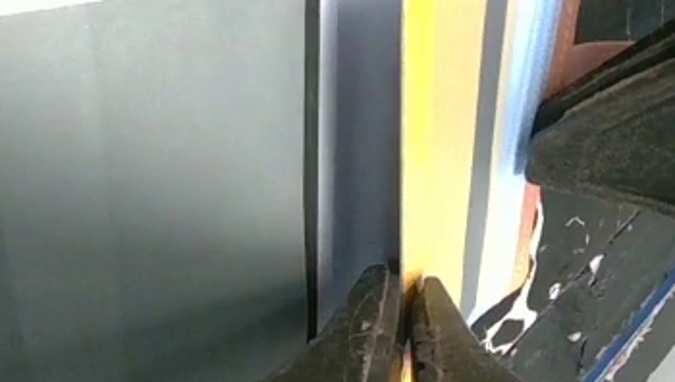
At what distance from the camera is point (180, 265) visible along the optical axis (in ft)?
0.438

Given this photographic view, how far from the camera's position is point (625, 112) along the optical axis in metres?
0.166

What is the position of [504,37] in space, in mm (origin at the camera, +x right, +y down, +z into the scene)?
(33, -30, 160)

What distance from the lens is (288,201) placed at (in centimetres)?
14.6

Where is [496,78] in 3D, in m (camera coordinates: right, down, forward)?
(0.032, -0.022, 0.163)

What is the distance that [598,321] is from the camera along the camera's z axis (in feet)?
0.979

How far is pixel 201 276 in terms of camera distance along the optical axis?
0.138m

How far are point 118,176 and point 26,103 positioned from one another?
0.018m

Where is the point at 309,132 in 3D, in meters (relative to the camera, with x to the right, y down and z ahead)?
(-0.004, -0.010, 0.143)

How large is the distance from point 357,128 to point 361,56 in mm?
13

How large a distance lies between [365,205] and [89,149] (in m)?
0.054

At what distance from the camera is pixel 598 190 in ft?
0.589

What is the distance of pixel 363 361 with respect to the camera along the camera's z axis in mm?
99

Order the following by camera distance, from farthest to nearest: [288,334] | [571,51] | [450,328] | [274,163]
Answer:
[571,51] > [288,334] > [274,163] > [450,328]

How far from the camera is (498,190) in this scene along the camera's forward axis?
18.4 cm

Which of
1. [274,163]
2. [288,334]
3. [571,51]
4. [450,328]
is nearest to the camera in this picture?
[450,328]

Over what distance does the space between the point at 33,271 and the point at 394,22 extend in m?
0.064

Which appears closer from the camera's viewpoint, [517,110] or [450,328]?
[450,328]

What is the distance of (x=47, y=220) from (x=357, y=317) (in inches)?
1.70

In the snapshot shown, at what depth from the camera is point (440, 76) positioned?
0.143 metres

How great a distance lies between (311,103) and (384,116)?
1.2 centimetres

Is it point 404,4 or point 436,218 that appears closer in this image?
point 404,4
